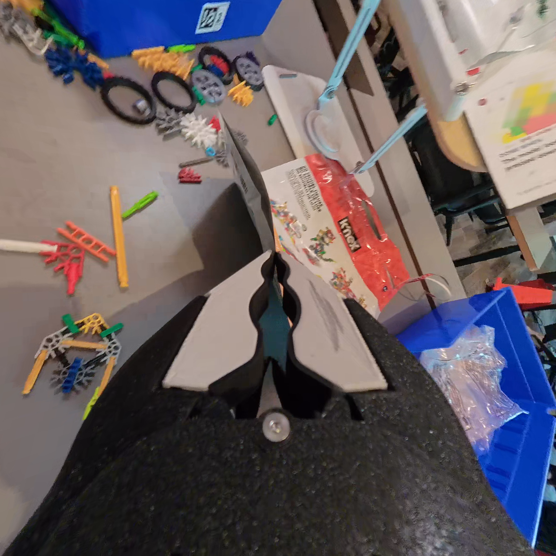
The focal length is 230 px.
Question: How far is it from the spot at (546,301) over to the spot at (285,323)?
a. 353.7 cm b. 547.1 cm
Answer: a. 353.7 cm

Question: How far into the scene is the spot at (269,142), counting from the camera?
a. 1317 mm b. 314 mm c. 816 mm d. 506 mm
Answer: b. 314 mm

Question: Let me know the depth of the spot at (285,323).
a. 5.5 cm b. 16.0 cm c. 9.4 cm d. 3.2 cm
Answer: b. 16.0 cm

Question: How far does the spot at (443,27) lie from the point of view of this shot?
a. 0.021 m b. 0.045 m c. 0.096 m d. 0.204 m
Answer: d. 0.204 m

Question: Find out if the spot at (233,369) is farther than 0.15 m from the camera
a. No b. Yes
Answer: a. No

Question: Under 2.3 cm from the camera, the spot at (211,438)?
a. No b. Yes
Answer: a. No

